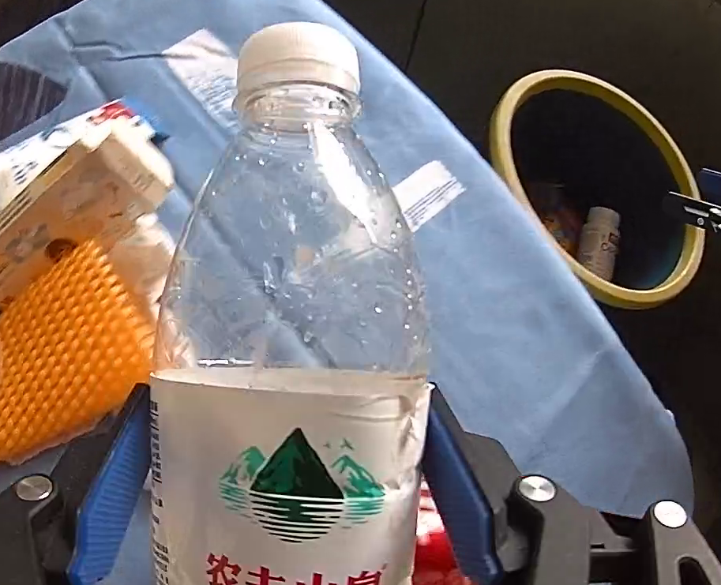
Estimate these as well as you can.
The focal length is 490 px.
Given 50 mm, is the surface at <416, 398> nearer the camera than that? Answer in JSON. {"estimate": false}
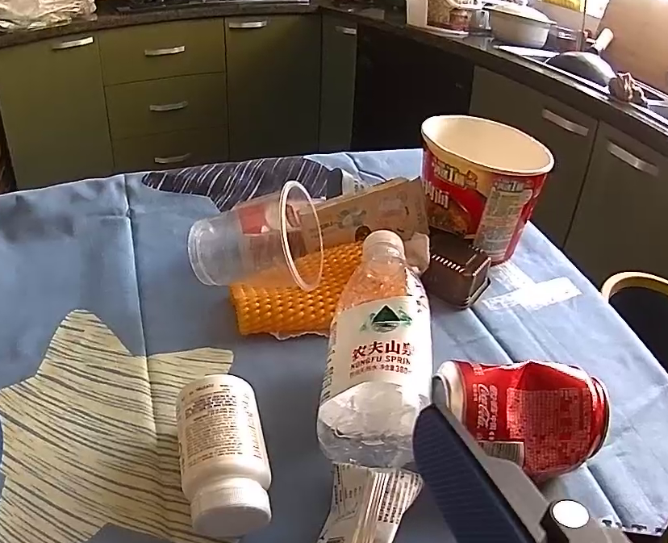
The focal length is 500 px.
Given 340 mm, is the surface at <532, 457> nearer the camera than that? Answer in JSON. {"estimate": true}
